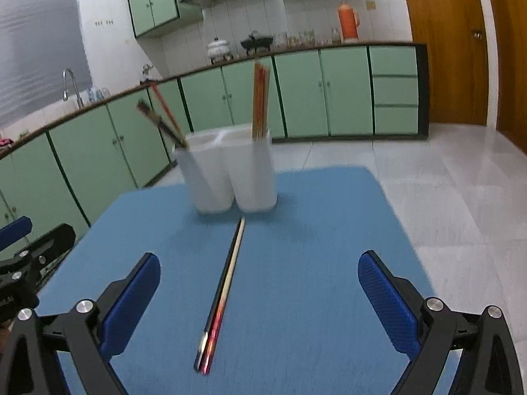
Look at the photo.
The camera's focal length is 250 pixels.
Q: quick one: does the white utensil holder at pixel x=249, y=158 move right or left to get to the sink tap?
A: left
Q: Would a 100 millimetres gap between the fingers be wide enough for the white utensil holder at pixel x=249, y=158? (Y/N)
A: Y
Q: Toward the sink tap: does the white utensil holder at pixel x=249, y=158 go closer to the camera or farther from the camera?
A: farther
